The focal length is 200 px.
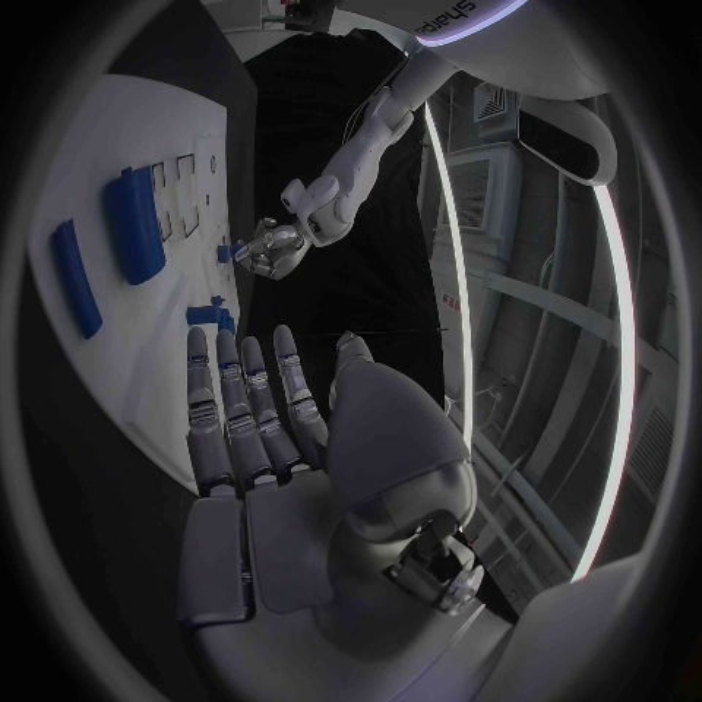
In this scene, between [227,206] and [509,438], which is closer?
[227,206]

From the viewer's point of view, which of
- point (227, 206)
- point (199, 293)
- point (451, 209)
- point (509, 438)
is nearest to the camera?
point (199, 293)

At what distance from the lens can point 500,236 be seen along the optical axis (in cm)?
165.9

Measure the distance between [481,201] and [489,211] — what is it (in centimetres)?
18.7

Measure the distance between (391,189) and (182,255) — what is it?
121.8 cm

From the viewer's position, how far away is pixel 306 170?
757 millimetres

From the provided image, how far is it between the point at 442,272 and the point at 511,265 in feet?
3.088

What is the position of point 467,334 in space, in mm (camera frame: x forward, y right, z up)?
(1262, 877, 95)

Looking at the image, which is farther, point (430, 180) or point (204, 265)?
point (430, 180)

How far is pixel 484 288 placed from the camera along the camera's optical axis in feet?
5.901

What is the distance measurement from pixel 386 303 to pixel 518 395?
202.0 centimetres

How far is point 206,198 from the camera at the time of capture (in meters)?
0.205

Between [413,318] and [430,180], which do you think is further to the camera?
[430,180]

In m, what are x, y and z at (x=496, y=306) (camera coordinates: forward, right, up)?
(1.941, 1.814, 0.426)

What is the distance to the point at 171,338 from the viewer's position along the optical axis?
0.142 meters

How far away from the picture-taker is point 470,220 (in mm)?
2006

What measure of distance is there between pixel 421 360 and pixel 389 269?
0.424 meters

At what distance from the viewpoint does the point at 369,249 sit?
96.0cm

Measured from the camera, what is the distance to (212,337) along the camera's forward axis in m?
0.281

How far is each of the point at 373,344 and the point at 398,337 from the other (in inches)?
5.64

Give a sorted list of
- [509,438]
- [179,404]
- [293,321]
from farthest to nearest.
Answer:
[509,438], [293,321], [179,404]

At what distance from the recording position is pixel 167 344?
0.134 meters

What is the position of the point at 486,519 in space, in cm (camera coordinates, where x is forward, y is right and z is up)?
(175.6, 176.9, -170.0)
